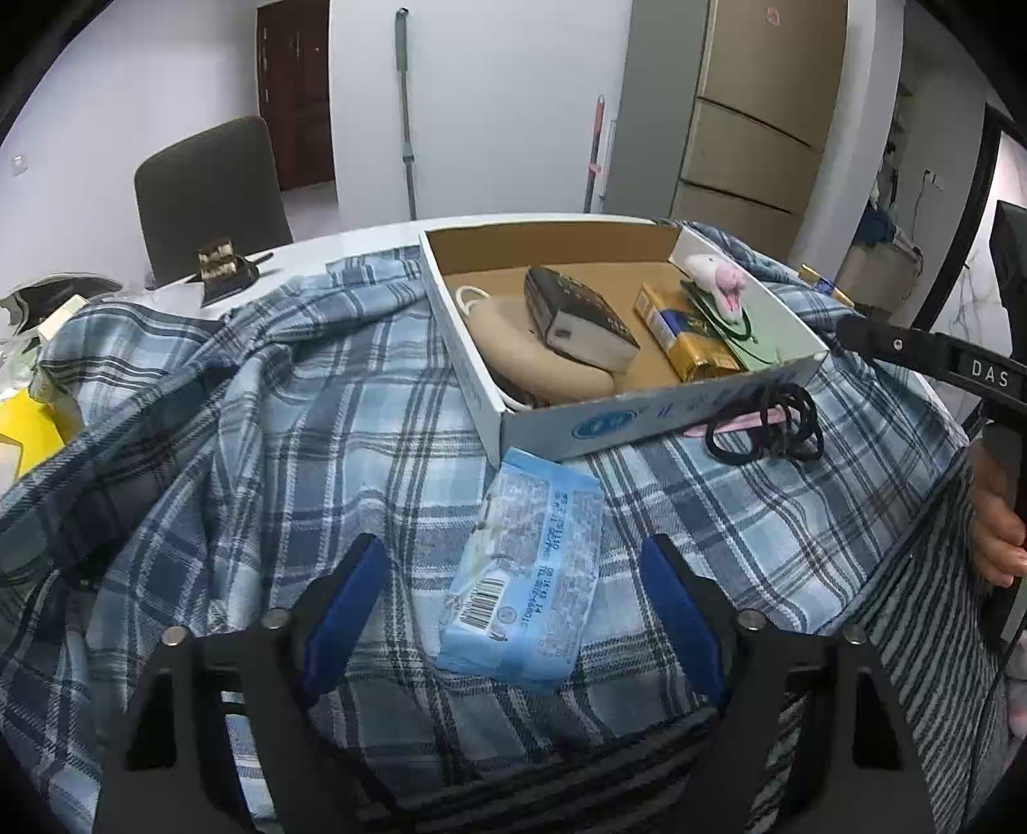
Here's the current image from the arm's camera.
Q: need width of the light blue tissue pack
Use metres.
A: Roughly 0.045 meters
